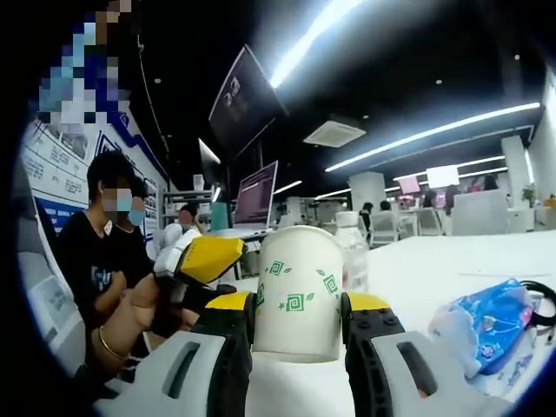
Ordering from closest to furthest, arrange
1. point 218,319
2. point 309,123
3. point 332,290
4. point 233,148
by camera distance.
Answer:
point 218,319, point 332,290, point 233,148, point 309,123

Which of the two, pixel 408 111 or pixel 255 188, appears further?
pixel 408 111

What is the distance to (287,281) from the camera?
9.9 centimetres

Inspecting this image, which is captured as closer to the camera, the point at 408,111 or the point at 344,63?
the point at 344,63

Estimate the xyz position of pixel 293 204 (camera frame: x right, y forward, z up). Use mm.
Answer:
(-55, 5466, 233)

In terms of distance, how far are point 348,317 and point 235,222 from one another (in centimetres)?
83.8

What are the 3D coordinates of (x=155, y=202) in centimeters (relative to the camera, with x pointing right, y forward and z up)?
(-313.4, 323.9, 21.5)

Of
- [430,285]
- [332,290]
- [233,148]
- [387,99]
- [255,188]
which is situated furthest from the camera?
[387,99]

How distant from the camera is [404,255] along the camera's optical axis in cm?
60.8

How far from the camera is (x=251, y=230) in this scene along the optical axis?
2.179 feet

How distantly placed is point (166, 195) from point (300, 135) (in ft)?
12.244

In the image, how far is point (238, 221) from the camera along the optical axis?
0.828 meters

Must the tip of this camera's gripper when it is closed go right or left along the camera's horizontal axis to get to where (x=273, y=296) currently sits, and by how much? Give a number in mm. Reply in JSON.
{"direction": "left", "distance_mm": 23}

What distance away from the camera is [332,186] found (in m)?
5.313

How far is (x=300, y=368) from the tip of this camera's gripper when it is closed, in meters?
0.127

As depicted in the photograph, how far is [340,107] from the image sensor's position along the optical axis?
2786 mm

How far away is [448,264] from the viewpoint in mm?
387

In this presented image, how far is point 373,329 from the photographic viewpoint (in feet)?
0.209

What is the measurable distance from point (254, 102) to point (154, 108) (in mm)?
2956

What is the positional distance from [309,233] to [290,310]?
53 millimetres

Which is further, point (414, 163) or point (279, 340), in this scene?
point (414, 163)

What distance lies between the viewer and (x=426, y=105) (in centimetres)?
235.7

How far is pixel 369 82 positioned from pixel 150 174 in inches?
172.66

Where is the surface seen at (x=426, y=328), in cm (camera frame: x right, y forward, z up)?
(18.7, 17.1, -16.5)

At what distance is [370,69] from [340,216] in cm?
272.2

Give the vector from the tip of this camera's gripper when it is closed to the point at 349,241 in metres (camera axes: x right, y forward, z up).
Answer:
(0.066, 0.122, 0.014)

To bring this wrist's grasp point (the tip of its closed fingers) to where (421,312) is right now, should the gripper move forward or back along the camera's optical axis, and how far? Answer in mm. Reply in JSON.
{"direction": "forward", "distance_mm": 91}
